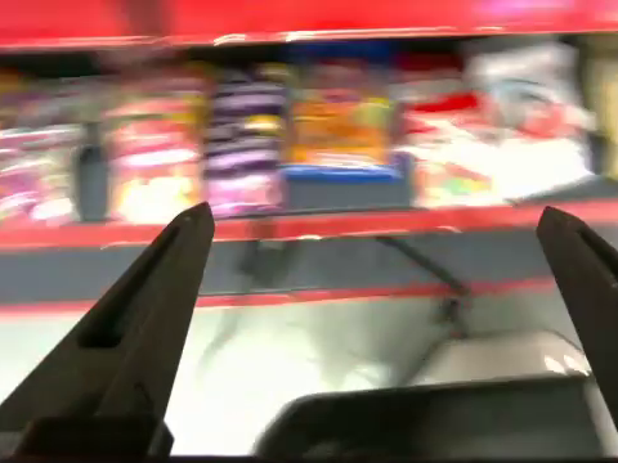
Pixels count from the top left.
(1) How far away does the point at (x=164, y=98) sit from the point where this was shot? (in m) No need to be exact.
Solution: 0.66 metres
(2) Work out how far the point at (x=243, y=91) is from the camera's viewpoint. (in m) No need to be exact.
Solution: 0.67 metres
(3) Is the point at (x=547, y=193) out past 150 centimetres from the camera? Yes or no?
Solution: No
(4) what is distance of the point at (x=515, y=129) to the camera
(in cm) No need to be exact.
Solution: 60 centimetres
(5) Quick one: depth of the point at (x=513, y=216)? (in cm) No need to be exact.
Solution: 62 centimetres
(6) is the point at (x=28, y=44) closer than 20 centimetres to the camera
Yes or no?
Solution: No
